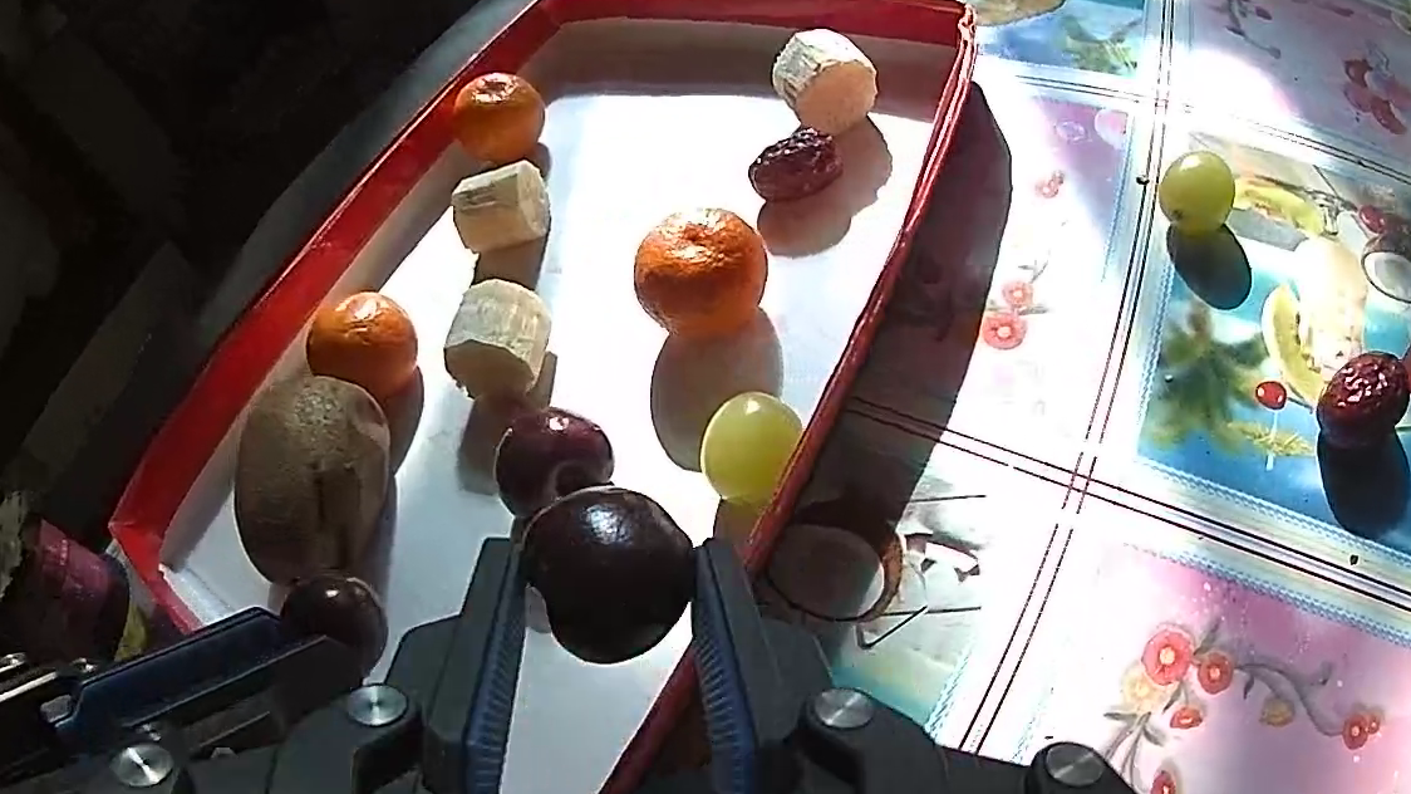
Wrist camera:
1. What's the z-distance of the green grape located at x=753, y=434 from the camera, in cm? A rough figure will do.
Roughly 17 cm
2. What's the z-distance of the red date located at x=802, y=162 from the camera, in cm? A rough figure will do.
Roughly 22 cm
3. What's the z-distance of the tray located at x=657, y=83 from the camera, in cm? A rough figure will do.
Roughly 30 cm
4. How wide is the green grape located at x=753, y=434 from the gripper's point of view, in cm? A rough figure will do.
Roughly 2 cm
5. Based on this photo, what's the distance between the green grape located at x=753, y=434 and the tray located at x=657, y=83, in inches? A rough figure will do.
Roughly 7 in
